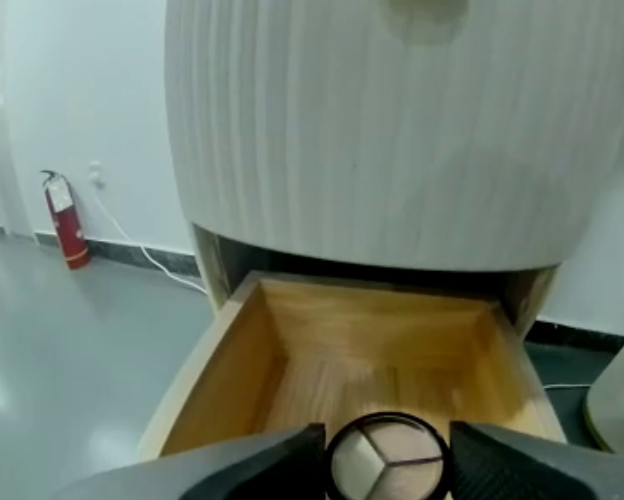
From where this photo was taken, how far away is the spot at (x=599, y=314) (centimeters)?

46.6

From where this photo was taken, how far away is the spot at (x=162, y=214) (centimeters)?

99.5

From where this photo was taken, how far away is the spot at (x=567, y=325) (centimeters)?

52.5

From where this photo was taken, how far away is the spot at (x=590, y=385) (centimeters)?

39.4

From where this photo was taken, how far away is the spot at (x=578, y=330) (centimeters)?

50.6

From where this photo was taken, how far away is the spot at (x=180, y=275) (centimeters)?

106.3

Give the depth of the spot at (x=612, y=402) relative to the camera. Report lengths in centimeters.

26.6

How far apart are the spot at (x=180, y=275) and the spot at (x=599, y=314) in real space, point to point (centimeters)?

152.3

